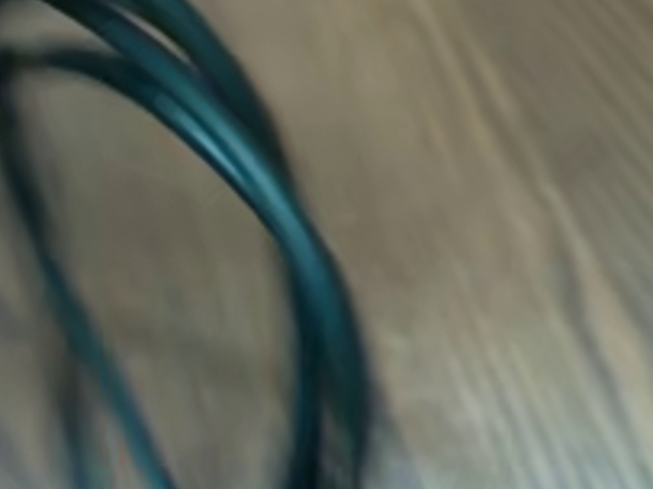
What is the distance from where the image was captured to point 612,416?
284mm

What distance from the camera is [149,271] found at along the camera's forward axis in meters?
0.33

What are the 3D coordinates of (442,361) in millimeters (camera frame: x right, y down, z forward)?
(34, 34, 301)

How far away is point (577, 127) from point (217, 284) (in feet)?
0.40

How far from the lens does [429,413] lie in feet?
0.97

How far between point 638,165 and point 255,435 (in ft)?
0.46

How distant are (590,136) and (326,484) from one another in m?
0.13

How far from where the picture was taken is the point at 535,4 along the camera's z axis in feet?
1.14

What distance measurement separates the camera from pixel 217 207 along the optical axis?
339 millimetres

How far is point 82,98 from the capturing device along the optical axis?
367mm

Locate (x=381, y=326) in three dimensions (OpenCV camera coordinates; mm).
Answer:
(17, 24, 310)

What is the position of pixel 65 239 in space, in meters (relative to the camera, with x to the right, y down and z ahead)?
(-0.079, -0.002, 0.344)

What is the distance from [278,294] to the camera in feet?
1.05

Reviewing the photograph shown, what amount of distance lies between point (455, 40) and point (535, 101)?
0.120ft

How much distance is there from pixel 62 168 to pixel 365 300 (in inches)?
4.42

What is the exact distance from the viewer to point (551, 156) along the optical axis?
32.2cm

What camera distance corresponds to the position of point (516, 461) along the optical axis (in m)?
0.28
